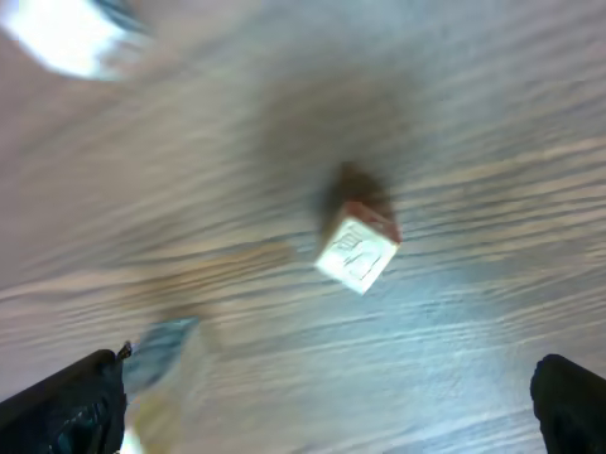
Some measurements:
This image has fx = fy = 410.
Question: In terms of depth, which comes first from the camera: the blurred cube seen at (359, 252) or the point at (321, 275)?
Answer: The blurred cube seen at (359, 252).

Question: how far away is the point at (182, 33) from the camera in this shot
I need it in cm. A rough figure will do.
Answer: 20 centimetres.

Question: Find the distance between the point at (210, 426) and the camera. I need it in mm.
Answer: 288 millimetres.

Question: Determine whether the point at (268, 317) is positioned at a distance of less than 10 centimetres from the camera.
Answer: No.

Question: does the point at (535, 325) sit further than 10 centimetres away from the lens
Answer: Yes.

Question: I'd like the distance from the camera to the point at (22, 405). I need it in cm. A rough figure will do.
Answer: 7 centimetres.

